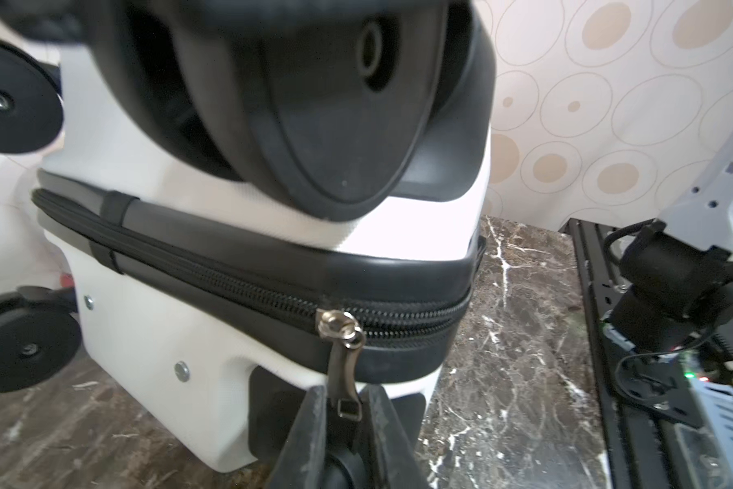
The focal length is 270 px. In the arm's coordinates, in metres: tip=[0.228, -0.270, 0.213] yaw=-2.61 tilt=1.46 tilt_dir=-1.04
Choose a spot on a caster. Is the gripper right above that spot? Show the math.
Caster: pixel (21, 316)
Spot straight below the gripper: (346, 398)
Error right in the picture ≈ -0.225 m
Error up in the picture ≈ 0.080 m
Picture right, in the arm's axes = (cos(yaw), sin(yaw)) = (cos(-2.61), sin(-2.61)) = (-0.862, -0.507)
Picture up, in the arm's axes = (-sin(yaw), cos(yaw)) = (0.507, -0.862)
Move = error right * picture right + error up * picture up = -0.225 * (-0.862, -0.507) + 0.080 * (0.507, -0.862) = (0.235, 0.045) m
Target = tip + move = (0.228, -0.270) + (0.235, 0.045) = (0.463, -0.225) m
Length of the move = sqrt(0.235^2 + 0.045^2) = 0.239 m
Lined up (within 0.02 m)? 0.239 >= 0.02, so no
